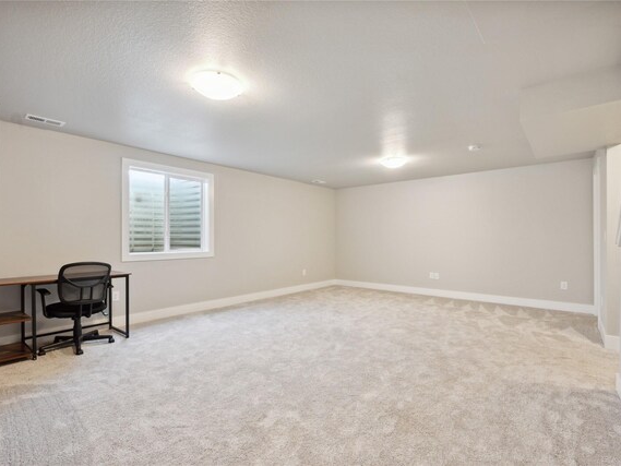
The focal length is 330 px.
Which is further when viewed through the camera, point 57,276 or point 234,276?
point 234,276

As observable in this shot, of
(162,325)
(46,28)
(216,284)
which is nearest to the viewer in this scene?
(46,28)

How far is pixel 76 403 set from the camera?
2273mm

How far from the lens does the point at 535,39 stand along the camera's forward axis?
200 centimetres

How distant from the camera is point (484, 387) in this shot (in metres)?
2.51

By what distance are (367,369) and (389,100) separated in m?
2.34

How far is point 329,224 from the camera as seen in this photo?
305 inches

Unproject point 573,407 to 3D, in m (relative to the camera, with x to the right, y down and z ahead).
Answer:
(1.77, 1.17, 2.23)

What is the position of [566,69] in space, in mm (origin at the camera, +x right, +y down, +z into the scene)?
(1817, -1160, 2355)

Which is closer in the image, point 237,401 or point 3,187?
point 237,401

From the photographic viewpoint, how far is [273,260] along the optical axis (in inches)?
249

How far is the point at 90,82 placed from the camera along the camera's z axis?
2.54 meters

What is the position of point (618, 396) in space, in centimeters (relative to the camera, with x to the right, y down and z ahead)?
(219, 116, 237)

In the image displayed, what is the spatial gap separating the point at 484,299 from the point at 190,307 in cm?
492

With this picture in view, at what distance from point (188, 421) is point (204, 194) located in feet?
12.4

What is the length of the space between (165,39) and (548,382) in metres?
3.66

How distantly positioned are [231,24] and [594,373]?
3.78m

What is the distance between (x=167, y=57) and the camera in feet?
7.20

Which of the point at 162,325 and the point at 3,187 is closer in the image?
the point at 3,187

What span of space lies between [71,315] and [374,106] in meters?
3.55

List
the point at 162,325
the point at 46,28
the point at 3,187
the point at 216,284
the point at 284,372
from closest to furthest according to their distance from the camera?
the point at 46,28 → the point at 284,372 → the point at 3,187 → the point at 162,325 → the point at 216,284

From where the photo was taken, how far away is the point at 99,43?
205cm

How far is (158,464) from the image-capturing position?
1.67 meters
